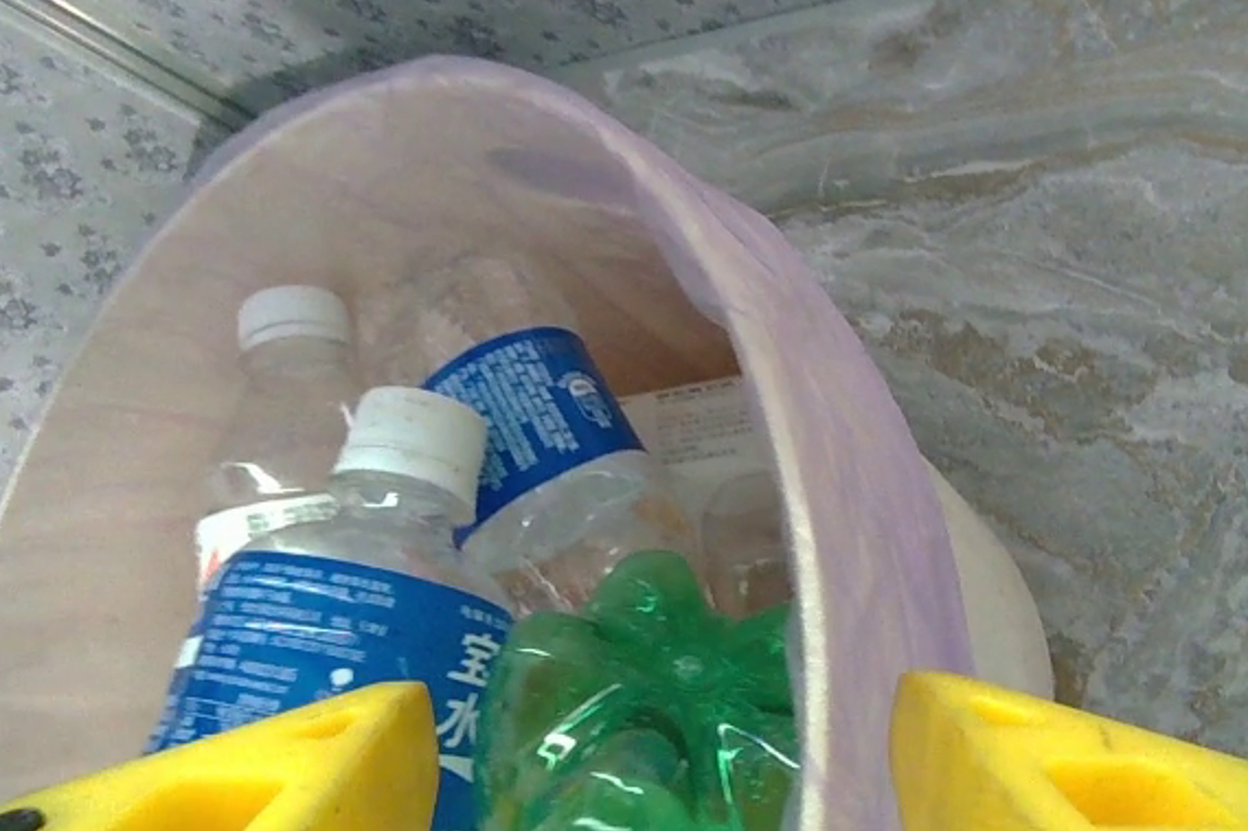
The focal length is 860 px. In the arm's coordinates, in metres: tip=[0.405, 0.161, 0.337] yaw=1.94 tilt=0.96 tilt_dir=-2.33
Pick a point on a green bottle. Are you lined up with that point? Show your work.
Green bottle: pixel (639, 742)
Going straight down, the gripper lands at: (802, 721)
Gap right in the image ≈ -0.019 m
Gap up in the image ≈ -0.002 m
Image right, in the arm's axes = (cos(yaw), sin(yaw)) = (cos(1.94), sin(1.94)) = (-0.361, 0.933)
Image up, in the arm's axes = (-sin(yaw), cos(yaw)) = (-0.933, -0.361)
Move = gap right × image right + gap up × image up = -0.019 × (-0.361, 0.933) + (-0.002) × (-0.933, -0.361) = (0.009, -0.017) m
Target = tip + move = (0.405, 0.161) + (0.009, -0.017) = (0.414, 0.144) m
Length of the move = √(0.009² + (-0.017)²) = 0.019 m
Lined up (within 0.02 m)? 0.019 < 0.02, so yes
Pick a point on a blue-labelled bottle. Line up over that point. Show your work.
Blue-labelled bottle: pixel (356, 599)
Going straight down, the gripper lands at: (802, 721)
Gap right in the image ≈ -0.075 m
Gap up in the image ≈ 0.023 m
Image right, in the arm's axes = (cos(yaw), sin(yaw)) = (cos(1.94), sin(1.94)) = (-0.361, 0.933)
Image up, in the arm's axes = (-sin(yaw), cos(yaw)) = (-0.933, -0.361)
Move = gap right × image right + gap up × image up = -0.075 × (-0.361, 0.933) + 0.023 × (-0.933, -0.361) = (0.006, -0.078) m
Target = tip + move = (0.405, 0.161) + (0.006, -0.078) = (0.411, 0.083) m
Length of the move = √(0.006² + (-0.078)²) = 0.078 m
Lined up before the move (within 0.02 m)? 0.078 ≥ 0.02, so no
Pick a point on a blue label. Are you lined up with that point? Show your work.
Blue label: pixel (536, 386)
Going straight down, the gripper lands at: (802, 721)
Gap right in the image ≈ -0.079 m
Gap up in the image ≈ 0.082 m
Image right, in the arm's axes = (cos(yaw), sin(yaw)) = (cos(1.94), sin(1.94)) = (-0.361, 0.933)
Image up, in the arm's axes = (-sin(yaw), cos(yaw)) = (-0.933, -0.361)
Move = gap right × image right + gap up × image up = -0.079 × (-0.361, 0.933) + 0.082 × (-0.933, -0.361) = (-0.048, -0.103) m
Target = tip + move = (0.405, 0.161) + (-0.048, -0.103) = (0.357, 0.058) m
Length of the move = √((-0.048)² + (-0.103)²) = 0.114 m
Lined up (within 0.02 m)? 0.114 ≥ 0.02, so no
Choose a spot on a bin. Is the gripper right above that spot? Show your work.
Bin: pixel (439, 152)
Going straight down, the gripper lands at: (802, 721)
Gap right in the image ≈ -0.081 m
Gap up in the image ≈ 0.133 m
Image right, in the arm's axes = (cos(yaw), sin(yaw)) = (cos(1.94), sin(1.94)) = (-0.361, 0.933)
Image up, in the arm's axes = (-sin(yaw), cos(yaw)) = (-0.933, -0.361)
Move = gap right × image right + gap up × image up = -0.081 × (-0.361, 0.933) + 0.133 × (-0.933, -0.361) = (-0.095, -0.124) m
Target = tip + move = (0.405, 0.161) + (-0.095, -0.124) = (0.310, 0.037) m
Length of the move = √((-0.095)² + (-0.124)²) = 0.156 m
Lined up (within 0.02 m)? 0.156 ≥ 0.02, so no
